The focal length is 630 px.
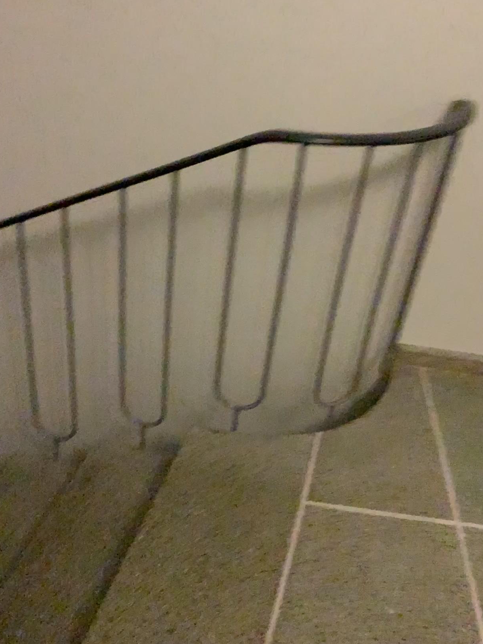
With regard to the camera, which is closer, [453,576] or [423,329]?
[453,576]

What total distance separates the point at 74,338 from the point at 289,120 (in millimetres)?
1131

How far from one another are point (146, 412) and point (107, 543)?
850mm

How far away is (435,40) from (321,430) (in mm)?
1170

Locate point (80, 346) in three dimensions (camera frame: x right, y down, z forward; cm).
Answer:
(-60, 9, 239)

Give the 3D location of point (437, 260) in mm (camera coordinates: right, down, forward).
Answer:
(644, -201, 2060)

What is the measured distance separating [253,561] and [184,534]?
19 centimetres

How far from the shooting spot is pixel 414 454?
1.90 meters

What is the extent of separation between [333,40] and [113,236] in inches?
37.1

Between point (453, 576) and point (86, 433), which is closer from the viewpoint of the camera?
point (453, 576)

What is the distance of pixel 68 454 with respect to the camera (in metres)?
2.21

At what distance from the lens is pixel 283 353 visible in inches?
89.4

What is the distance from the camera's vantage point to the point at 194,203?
2.04m

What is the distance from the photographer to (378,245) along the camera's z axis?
6.70 feet

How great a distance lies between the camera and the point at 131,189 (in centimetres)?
204

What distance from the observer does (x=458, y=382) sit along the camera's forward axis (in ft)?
7.22

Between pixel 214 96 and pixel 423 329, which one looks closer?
pixel 214 96

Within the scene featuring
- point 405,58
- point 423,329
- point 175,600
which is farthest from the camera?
point 423,329

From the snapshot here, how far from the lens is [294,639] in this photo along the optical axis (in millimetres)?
1375

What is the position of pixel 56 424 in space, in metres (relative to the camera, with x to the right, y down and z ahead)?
(-0.75, 0.42, 2.59)

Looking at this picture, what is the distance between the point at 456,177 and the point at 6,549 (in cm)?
169

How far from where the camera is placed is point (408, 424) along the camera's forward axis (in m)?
2.05

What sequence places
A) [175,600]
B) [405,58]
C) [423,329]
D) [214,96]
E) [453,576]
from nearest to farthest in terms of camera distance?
[175,600] < [453,576] < [405,58] < [214,96] < [423,329]
